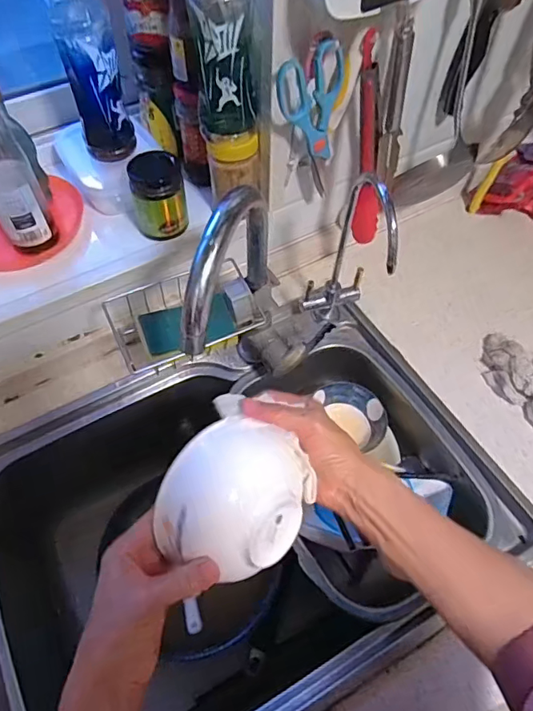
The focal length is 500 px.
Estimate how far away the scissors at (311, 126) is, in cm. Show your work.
Opposite edges: (338, 39), (314, 187)
Real span parallel to the image plane ~ 17.5 cm
Span in the image = sqrt((338 - 314)**2 + (187 - 39)**2) = 150 px
Depth = focal length * real span / span in the image = 500 * 17.5 / 150 = 58.3 cm
